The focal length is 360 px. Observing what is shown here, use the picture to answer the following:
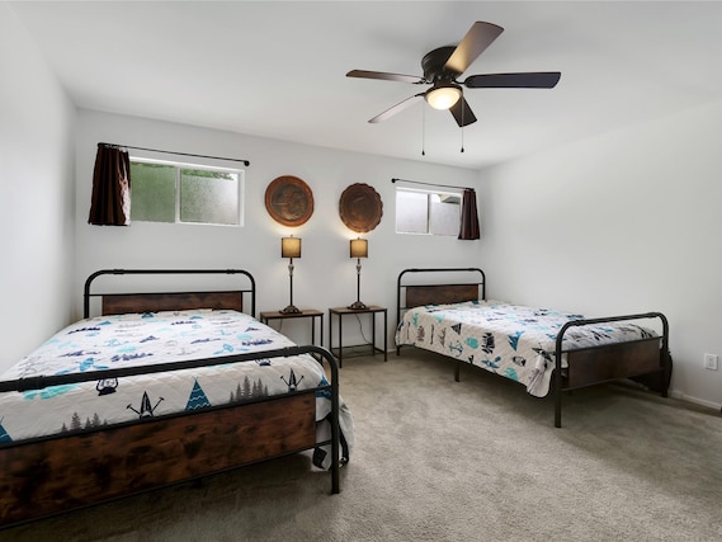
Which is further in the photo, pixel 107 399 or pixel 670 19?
pixel 670 19

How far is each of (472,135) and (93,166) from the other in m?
3.84

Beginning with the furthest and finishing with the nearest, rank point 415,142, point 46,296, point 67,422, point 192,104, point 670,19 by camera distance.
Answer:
point 415,142, point 192,104, point 46,296, point 670,19, point 67,422

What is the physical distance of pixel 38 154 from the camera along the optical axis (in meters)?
2.34

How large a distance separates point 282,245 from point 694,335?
12.9 ft

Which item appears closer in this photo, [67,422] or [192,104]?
[67,422]

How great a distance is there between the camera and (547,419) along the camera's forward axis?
2822 mm

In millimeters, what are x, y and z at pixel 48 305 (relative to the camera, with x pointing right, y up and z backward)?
(-2337, -257, -2565)

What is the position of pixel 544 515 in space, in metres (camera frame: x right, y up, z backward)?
(0.87, -1.17, -1.75)

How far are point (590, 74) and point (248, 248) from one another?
3387 millimetres

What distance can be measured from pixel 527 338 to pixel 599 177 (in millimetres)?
2225

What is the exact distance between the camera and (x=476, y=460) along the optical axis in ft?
7.31

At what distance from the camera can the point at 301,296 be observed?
13.8ft

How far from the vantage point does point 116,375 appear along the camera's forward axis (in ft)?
4.36

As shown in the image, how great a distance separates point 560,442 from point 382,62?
2.87 metres

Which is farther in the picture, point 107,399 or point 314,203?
point 314,203

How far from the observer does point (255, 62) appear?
2.49 meters

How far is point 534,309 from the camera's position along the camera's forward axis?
4437mm

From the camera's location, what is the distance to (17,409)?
4.22 ft

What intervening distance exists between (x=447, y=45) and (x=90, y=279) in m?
3.55

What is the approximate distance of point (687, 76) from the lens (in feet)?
9.00

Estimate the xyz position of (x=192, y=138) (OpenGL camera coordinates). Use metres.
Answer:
(-1.76, 1.38, -3.65)

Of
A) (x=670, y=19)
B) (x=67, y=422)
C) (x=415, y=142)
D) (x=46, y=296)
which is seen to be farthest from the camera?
(x=415, y=142)
